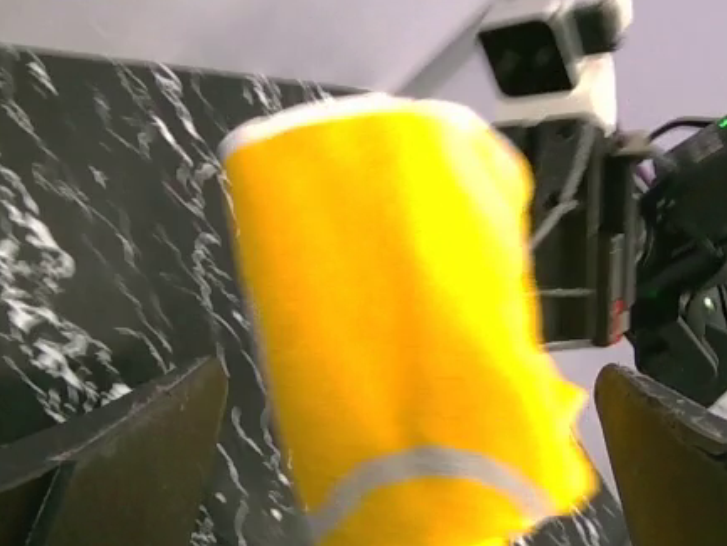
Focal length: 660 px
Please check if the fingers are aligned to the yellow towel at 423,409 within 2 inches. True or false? true
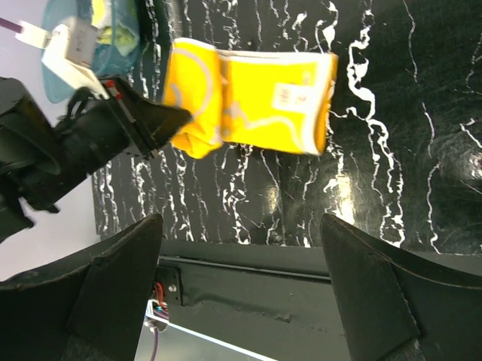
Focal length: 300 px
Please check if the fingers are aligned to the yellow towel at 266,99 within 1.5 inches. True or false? false
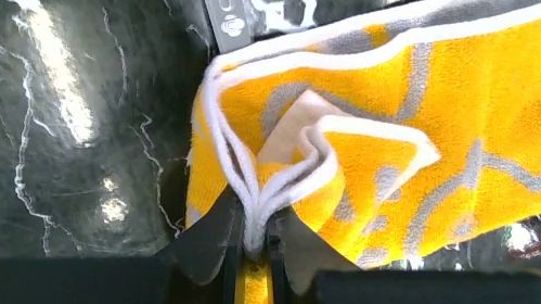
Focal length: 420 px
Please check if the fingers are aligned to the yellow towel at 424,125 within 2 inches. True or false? false
